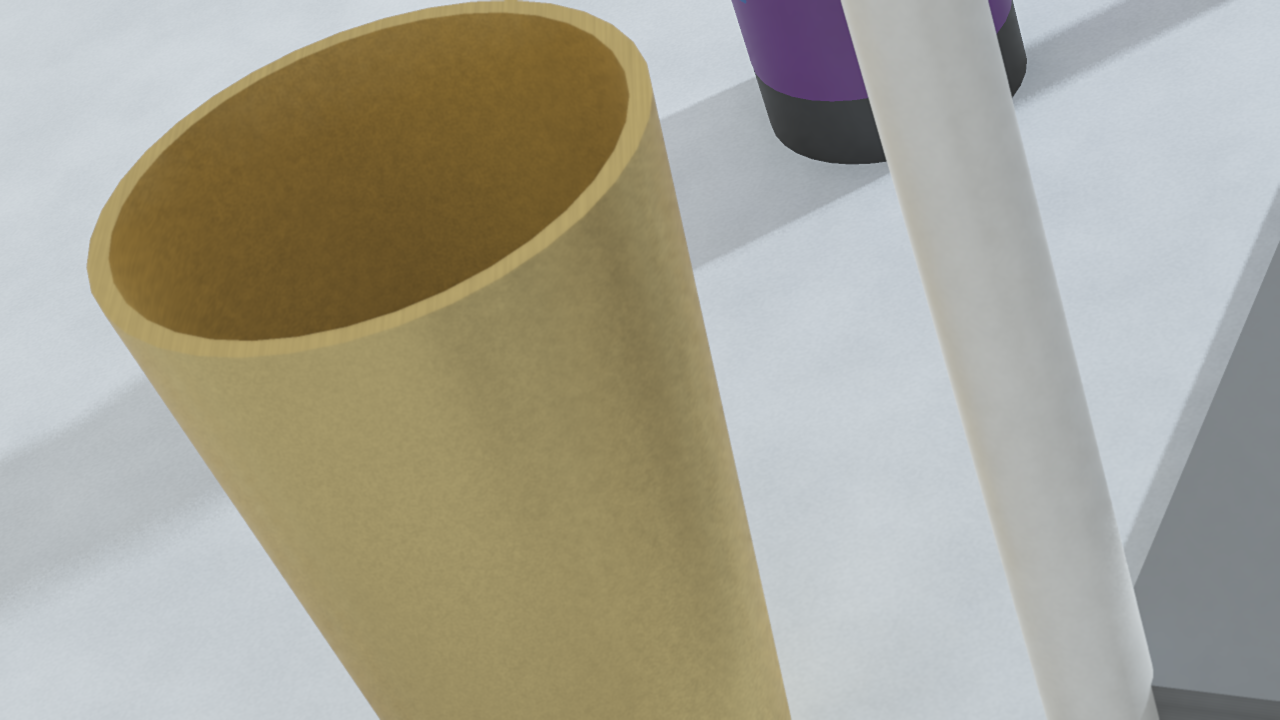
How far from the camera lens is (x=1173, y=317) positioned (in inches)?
17.32

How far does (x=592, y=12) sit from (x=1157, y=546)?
24.7 centimetres

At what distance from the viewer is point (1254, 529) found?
37.4cm

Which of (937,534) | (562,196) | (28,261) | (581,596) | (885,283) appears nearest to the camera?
(581,596)

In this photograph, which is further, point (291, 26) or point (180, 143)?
point (291, 26)

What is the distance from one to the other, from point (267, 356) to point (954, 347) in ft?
0.275

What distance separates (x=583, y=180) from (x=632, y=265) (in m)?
0.047

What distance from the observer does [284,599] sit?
0.451m

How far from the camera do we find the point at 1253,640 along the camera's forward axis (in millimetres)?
357

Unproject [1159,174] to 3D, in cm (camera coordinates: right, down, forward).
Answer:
(9.4, -3.4, 47.3)

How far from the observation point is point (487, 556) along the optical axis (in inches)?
12.76

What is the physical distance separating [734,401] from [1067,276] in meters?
0.062

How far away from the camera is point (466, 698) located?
0.343 m

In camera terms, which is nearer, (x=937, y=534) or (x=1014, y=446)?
(x=1014, y=446)

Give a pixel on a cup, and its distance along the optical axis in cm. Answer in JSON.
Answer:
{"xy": [475, 416], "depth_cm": 30.9}

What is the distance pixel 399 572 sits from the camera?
326mm

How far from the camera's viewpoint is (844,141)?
50.2 cm

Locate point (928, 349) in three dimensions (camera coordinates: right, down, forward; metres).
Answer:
(0.050, -0.002, 0.453)
